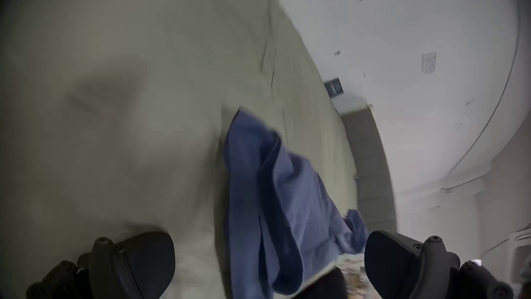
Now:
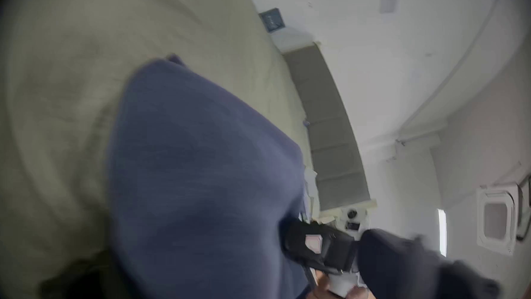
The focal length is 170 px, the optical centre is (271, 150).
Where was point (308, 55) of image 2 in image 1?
[362, 117]
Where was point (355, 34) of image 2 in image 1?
[400, 95]
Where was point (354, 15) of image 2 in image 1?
[399, 79]
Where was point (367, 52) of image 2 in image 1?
[411, 109]
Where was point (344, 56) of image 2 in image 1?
[392, 114]
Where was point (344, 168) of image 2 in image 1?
[383, 215]
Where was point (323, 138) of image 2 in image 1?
[368, 190]
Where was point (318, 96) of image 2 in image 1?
[367, 155]
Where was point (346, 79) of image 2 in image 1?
[393, 133]
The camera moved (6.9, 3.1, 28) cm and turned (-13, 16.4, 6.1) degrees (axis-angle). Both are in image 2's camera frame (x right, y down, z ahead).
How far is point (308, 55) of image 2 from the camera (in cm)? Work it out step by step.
Same point in image 1: (362, 117)
Lens distortion: too large to triangulate
Estimated depth ≈ 108.7 cm
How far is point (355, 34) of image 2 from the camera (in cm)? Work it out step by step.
Same point in image 1: (400, 95)
Lens distortion: too large to triangulate
Estimated depth ≈ 106.5 cm
